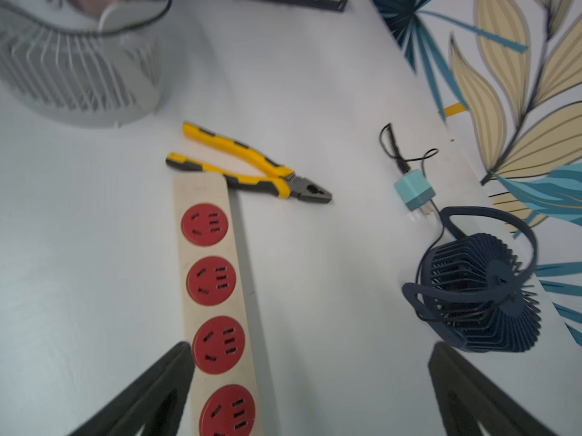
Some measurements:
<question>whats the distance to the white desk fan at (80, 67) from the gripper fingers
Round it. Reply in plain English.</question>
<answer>Right now, the white desk fan at (80, 67) is 27 centimetres from the gripper tips.</answer>
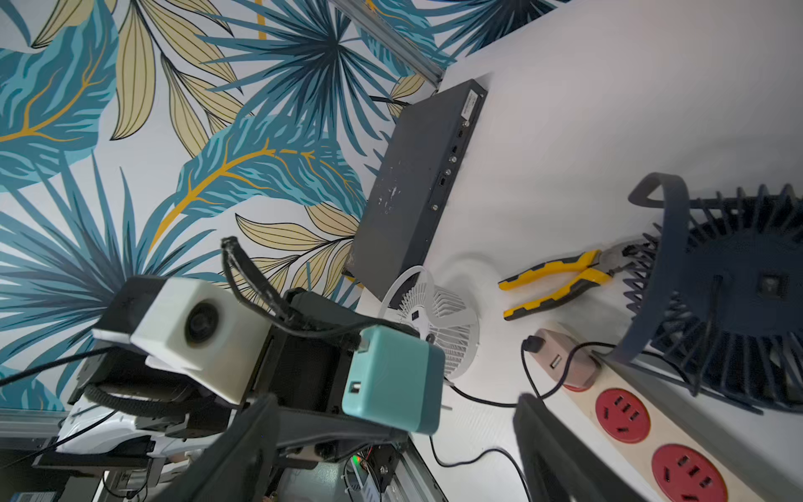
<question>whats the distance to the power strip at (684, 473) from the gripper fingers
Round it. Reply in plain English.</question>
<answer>Right now, the power strip at (684, 473) is 24 centimetres from the gripper tips.</answer>
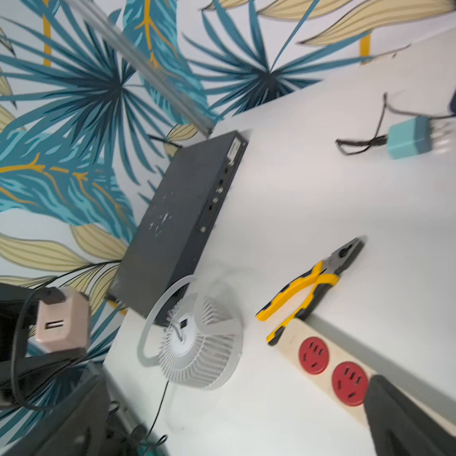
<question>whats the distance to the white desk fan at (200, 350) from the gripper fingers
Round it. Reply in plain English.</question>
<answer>Right now, the white desk fan at (200, 350) is 30 centimetres from the gripper tips.</answer>
